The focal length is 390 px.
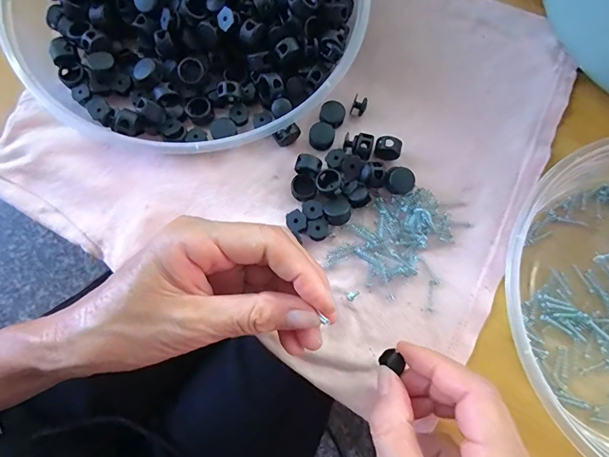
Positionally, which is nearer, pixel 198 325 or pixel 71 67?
pixel 198 325

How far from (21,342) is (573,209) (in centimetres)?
33.5

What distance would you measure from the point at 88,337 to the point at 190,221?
0.231ft

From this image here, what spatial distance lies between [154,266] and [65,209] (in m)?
0.11

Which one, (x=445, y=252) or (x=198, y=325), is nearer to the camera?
(x=198, y=325)

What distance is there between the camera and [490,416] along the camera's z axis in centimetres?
17.3

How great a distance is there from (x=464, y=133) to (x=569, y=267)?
0.368 feet

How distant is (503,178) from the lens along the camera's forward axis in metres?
0.27

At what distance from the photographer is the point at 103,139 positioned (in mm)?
265

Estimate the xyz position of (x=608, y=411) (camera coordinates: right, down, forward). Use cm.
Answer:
(18.2, 11.0, 23.4)

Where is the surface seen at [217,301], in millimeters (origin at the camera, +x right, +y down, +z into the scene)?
(-41, 35, 186)

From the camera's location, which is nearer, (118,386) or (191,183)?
(191,183)

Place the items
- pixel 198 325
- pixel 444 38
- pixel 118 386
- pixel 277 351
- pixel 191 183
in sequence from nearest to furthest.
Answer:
pixel 198 325 → pixel 277 351 → pixel 191 183 → pixel 444 38 → pixel 118 386

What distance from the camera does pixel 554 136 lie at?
27.3 cm

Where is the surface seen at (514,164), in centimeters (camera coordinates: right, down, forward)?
(14.4, -4.4, 26.8)

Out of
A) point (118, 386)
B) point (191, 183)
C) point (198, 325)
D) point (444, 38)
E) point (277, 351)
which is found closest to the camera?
point (198, 325)

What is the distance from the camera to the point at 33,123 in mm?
260

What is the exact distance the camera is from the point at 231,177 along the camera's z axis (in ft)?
0.86

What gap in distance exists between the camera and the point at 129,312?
0.18 metres

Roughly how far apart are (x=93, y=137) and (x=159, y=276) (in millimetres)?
143

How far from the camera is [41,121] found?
26.2 cm

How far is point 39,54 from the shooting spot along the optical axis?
253mm

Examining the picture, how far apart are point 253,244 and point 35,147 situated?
0.18 metres
